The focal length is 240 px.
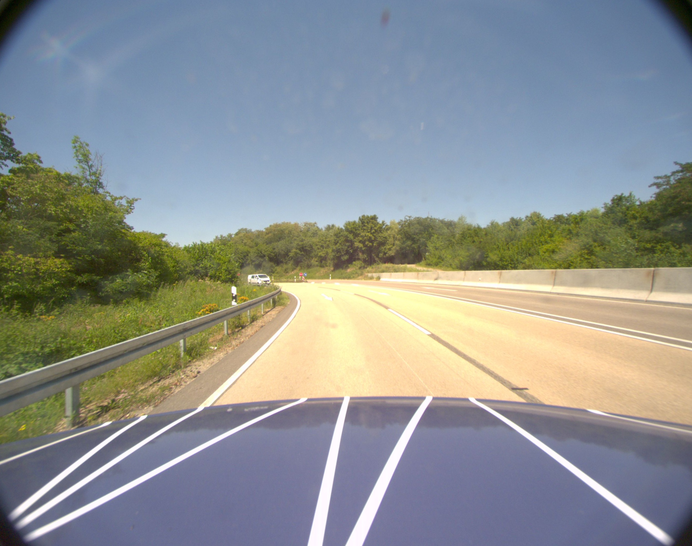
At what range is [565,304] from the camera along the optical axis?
30.7 feet

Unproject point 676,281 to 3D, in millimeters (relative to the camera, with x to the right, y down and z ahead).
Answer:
(10339, 183, 7623)

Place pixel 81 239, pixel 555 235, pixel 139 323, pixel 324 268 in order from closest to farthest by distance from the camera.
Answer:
1. pixel 139 323
2. pixel 81 239
3. pixel 555 235
4. pixel 324 268

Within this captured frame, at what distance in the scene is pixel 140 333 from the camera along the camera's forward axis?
6.06 m

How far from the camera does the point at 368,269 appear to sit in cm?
4761

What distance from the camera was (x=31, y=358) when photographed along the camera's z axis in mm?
3780

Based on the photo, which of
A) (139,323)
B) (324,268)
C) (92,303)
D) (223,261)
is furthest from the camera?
(324,268)

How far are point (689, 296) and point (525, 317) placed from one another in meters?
4.87

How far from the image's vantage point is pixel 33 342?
413 centimetres

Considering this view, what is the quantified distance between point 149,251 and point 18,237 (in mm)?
8474

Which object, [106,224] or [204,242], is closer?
[106,224]

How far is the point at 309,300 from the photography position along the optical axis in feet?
51.7

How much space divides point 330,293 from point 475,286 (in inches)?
422

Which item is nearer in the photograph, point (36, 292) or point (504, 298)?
point (36, 292)

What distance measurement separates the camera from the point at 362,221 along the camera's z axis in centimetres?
5314

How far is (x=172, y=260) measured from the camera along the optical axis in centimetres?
2012

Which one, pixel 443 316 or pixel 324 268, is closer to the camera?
pixel 443 316

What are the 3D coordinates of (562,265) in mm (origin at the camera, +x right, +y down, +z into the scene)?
(23015, -1097, 26050)

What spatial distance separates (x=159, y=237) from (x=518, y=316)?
24.5m

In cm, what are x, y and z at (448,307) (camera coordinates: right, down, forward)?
(415, 130, 995)

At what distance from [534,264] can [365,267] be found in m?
30.6

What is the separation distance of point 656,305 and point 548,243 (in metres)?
29.5

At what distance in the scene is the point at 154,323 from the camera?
7.52 meters
